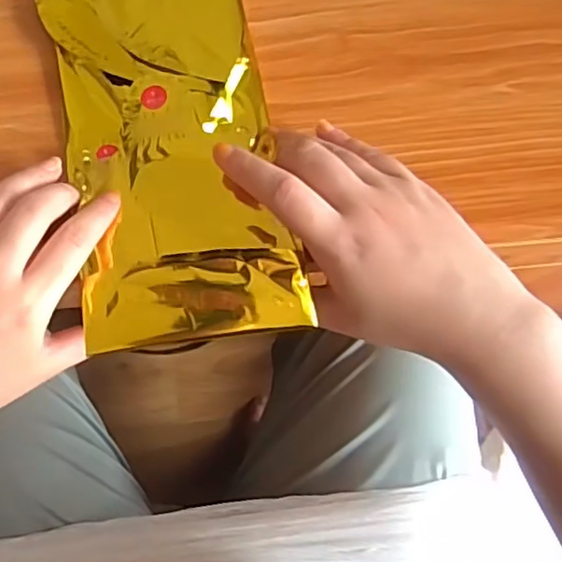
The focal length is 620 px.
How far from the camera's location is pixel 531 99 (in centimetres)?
40.5

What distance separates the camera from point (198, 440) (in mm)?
1101

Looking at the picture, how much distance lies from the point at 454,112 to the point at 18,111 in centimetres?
26.4

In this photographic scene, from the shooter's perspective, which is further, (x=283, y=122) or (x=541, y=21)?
(x=541, y=21)

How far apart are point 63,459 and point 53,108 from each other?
0.900 ft

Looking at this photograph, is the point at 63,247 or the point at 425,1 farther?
the point at 425,1

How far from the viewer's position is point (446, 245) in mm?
321

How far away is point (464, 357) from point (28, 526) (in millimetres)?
335

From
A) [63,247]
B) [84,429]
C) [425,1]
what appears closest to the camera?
[63,247]

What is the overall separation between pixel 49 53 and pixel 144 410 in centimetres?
80.2

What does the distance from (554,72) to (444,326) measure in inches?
7.85

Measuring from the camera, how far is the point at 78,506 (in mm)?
471

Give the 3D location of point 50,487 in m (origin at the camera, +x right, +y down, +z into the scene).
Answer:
(-0.178, 0.158, 0.459)

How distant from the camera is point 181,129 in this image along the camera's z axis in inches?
13.73

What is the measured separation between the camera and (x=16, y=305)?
0.29m

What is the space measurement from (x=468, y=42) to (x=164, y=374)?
2.589 feet

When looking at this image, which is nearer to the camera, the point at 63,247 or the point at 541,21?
the point at 63,247

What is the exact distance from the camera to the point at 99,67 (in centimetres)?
35.4

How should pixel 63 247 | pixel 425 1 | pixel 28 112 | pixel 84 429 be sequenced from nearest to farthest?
pixel 63 247 → pixel 28 112 → pixel 425 1 → pixel 84 429

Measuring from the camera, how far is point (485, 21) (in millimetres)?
419

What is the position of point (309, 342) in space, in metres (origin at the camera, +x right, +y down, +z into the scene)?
(0.022, 0.055, 0.581)

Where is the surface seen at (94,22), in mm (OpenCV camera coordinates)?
(-116, -160, 364)

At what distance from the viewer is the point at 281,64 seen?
1.256 feet
